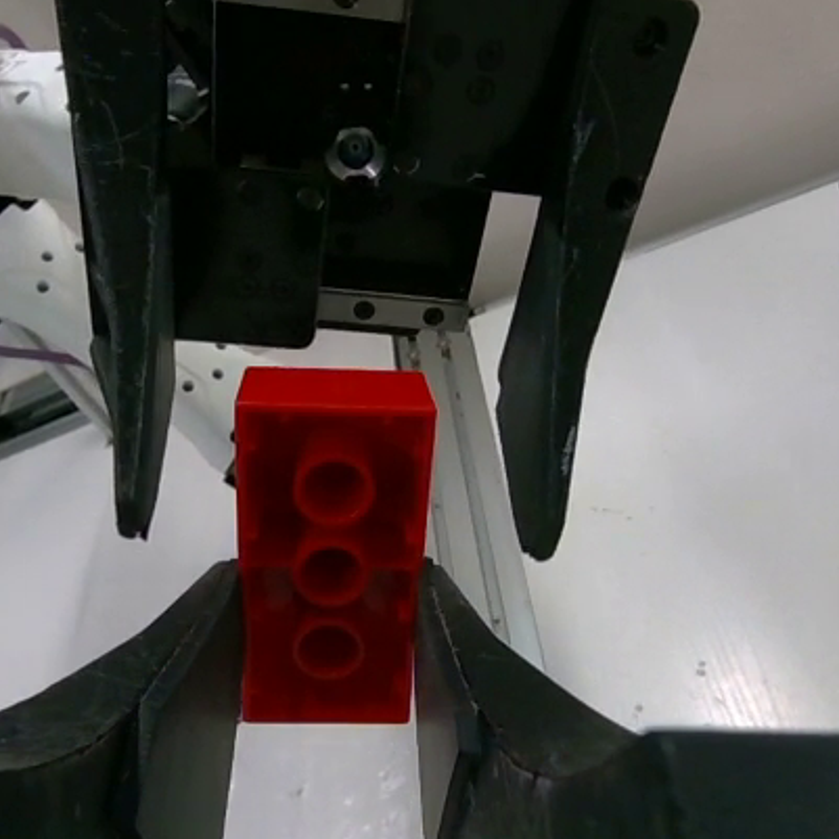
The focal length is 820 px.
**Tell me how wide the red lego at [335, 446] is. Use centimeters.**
3.0 cm.

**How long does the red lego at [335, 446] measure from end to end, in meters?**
0.063 m.

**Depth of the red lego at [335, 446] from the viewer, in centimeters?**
12.9 cm.

